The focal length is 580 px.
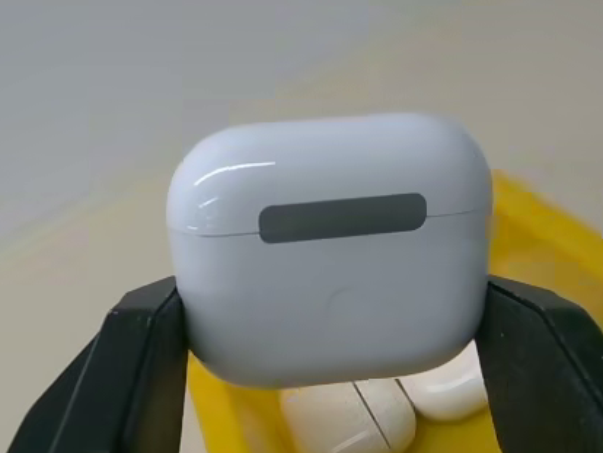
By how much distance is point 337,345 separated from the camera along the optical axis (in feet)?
0.29

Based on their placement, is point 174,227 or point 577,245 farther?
point 577,245

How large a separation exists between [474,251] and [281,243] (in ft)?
0.10

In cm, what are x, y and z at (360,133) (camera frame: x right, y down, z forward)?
(0.9, -1.4, 8.6)

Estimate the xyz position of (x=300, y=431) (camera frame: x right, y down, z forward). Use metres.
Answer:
(0.000, 0.072, 0.197)

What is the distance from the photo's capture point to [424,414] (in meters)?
0.19

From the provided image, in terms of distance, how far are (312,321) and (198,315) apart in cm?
1.7

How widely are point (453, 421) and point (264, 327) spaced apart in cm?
13.4

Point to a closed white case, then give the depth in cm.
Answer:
[331, 248], 8.5 cm

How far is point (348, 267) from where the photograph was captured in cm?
8.6

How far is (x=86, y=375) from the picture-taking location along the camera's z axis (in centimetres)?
6.6

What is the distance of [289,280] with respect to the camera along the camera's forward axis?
3.35 inches

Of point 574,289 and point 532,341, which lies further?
point 574,289

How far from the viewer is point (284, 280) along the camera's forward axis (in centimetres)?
8.5

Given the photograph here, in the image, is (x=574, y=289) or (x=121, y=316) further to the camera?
(x=574, y=289)

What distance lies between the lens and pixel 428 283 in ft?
0.29

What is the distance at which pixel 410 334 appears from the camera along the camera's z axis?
0.09m

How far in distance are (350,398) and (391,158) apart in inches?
5.23
